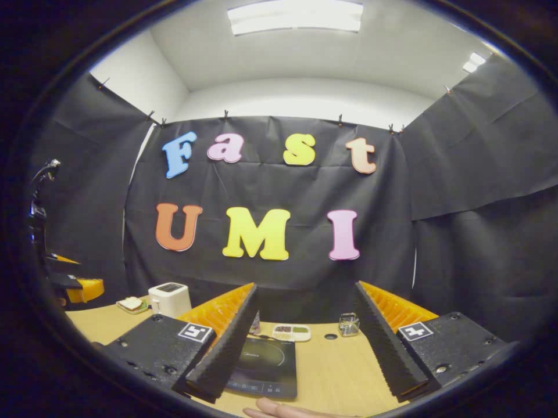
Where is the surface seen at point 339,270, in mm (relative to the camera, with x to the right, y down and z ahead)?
(319, 375, 916)

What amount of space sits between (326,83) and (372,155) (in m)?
1.641

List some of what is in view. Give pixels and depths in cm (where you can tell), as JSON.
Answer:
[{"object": "cooktop", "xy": [267, 367]}, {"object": "sandwich", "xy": [132, 304]}, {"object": "toaster", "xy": [169, 298], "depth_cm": 62.3}]

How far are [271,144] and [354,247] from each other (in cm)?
89.2

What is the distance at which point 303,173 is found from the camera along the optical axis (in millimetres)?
1110

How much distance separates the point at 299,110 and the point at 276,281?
71.36 inches

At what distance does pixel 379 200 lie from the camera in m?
0.988

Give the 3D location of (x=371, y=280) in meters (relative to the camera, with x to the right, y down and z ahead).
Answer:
(0.496, 0.452, 0.869)

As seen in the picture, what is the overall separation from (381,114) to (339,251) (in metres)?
1.827

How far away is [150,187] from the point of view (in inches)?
44.35

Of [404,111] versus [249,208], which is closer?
[249,208]

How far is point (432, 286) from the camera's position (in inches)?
24.80

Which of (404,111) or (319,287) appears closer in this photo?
(319,287)

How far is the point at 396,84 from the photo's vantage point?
1.799m

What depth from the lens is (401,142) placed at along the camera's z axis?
1052 mm

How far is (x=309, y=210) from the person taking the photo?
1.038 m

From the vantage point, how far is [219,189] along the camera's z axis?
3.611 ft
